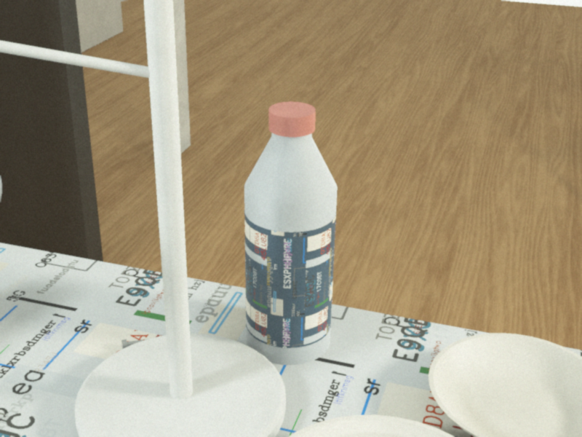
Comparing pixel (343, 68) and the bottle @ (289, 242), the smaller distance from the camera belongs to the bottle @ (289, 242).
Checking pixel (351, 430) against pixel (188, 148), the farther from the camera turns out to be pixel (188, 148).
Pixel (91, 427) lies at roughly 0.49m from the camera.
